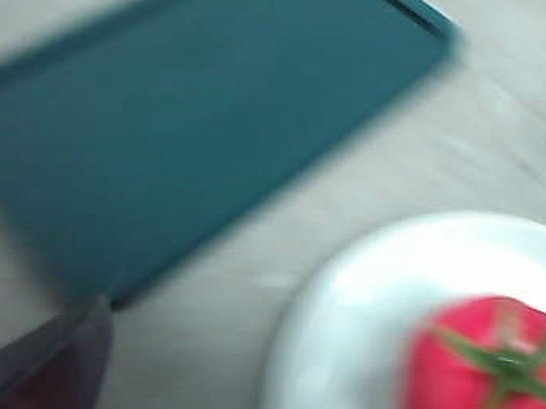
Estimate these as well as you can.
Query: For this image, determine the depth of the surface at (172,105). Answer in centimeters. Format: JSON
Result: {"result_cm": 39.9}
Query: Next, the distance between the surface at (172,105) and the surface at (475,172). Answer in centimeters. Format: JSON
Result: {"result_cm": 16.8}
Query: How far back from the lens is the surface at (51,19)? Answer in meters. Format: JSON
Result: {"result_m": 0.440}
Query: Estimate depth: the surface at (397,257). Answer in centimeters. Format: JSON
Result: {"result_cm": 33.3}
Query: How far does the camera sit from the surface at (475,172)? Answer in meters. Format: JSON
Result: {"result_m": 0.374}
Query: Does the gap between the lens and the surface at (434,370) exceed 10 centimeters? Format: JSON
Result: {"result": true}
